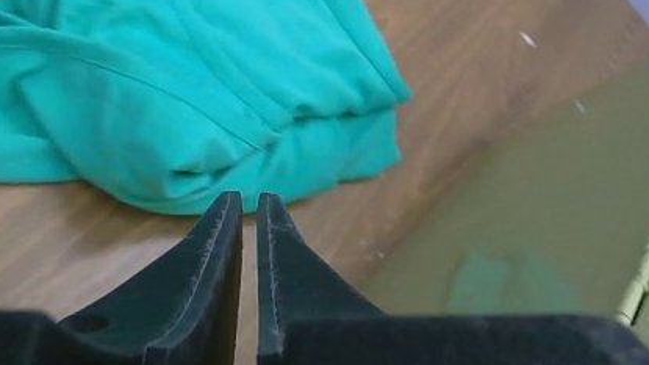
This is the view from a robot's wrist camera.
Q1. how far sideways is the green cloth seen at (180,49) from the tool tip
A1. I'd say 3.4 centimeters to the left.

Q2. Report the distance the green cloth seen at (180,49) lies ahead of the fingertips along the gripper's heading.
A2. Something like 11.6 centimeters.

